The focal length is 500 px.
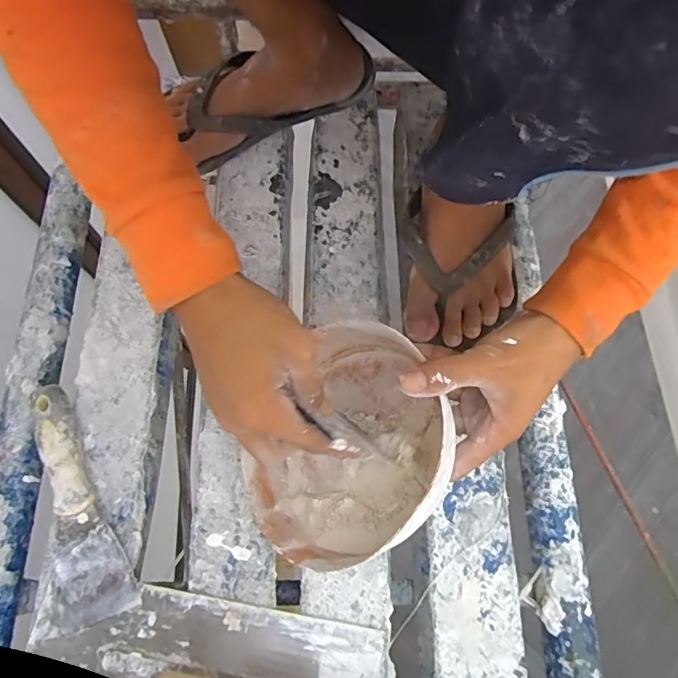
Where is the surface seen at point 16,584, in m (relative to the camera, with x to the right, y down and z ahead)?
(-0.257, 0.196, 0.395)

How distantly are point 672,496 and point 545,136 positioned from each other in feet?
7.778

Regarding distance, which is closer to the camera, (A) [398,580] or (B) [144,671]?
(B) [144,671]

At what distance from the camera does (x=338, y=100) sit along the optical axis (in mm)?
546

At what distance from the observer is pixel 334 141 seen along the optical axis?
0.549 meters

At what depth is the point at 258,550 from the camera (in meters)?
0.402

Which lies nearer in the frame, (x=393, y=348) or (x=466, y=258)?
(x=393, y=348)

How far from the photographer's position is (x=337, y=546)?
363 millimetres

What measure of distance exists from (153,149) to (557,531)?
0.410 m

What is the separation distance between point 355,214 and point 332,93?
0.132 metres

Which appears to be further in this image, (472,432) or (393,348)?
(393,348)

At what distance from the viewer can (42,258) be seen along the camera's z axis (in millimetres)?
476

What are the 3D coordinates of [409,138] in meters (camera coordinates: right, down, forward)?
(0.078, -0.223, 0.554)

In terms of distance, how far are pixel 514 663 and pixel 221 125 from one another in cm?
53.9

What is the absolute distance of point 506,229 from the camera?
45.8cm

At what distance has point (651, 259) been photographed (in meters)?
0.312

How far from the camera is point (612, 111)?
16.4 centimetres

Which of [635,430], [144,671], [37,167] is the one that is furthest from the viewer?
[635,430]

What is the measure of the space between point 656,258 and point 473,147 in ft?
0.543

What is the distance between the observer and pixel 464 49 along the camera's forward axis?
227 millimetres

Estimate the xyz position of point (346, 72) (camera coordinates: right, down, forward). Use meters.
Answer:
(0.008, -0.278, 0.519)

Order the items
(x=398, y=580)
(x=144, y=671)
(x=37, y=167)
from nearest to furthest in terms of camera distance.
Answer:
(x=144, y=671) → (x=398, y=580) → (x=37, y=167)
